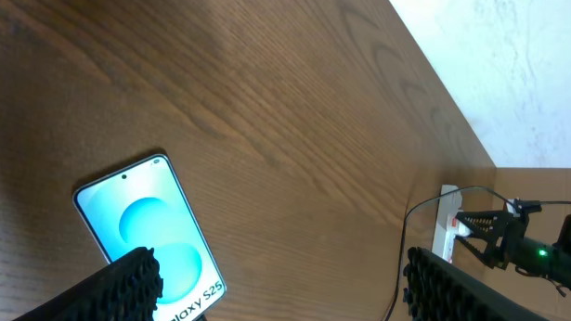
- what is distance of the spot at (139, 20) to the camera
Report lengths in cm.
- 24cm.
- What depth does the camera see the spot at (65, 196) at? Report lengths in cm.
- 21cm.
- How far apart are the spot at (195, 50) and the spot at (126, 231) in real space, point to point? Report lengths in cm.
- 16cm.
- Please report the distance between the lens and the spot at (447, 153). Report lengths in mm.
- 697mm.
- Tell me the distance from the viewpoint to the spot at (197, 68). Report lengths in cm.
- 27cm.
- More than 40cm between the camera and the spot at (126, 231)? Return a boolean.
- False
